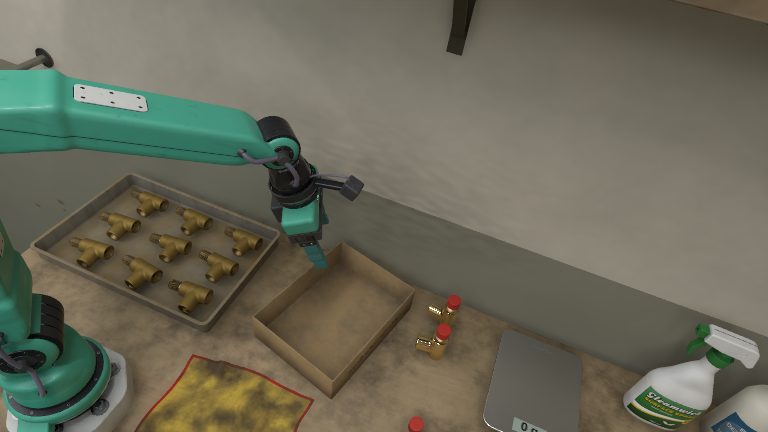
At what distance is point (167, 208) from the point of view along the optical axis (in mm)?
1111

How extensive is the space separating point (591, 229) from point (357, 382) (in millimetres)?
502

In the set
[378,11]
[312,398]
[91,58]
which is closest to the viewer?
[378,11]

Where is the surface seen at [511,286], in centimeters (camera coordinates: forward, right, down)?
(93.1, 25.9, 14.3)

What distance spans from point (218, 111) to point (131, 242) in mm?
637

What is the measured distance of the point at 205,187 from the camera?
1.109 metres

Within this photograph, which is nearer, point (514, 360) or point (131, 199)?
point (514, 360)

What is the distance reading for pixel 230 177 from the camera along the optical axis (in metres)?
1.049

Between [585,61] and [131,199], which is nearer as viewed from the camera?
[585,61]

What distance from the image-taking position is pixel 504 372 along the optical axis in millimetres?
894

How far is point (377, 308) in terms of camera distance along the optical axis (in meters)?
0.980

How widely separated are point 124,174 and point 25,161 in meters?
0.416

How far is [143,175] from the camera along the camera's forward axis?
3.858 ft

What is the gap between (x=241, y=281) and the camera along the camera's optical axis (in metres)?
0.942

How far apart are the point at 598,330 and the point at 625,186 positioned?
0.352m

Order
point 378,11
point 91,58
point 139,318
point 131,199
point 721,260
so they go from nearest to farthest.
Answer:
point 378,11 → point 721,260 → point 139,318 → point 91,58 → point 131,199

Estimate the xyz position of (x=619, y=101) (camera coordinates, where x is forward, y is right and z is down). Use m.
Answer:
(0.630, 0.324, -0.157)

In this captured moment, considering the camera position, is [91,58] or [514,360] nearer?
[514,360]

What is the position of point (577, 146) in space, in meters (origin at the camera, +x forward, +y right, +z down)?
(0.693, 0.293, -0.105)

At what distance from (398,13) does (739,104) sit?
1.521 feet

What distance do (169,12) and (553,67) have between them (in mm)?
666

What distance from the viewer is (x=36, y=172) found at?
137.8cm

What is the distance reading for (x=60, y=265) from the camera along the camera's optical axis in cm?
94.8
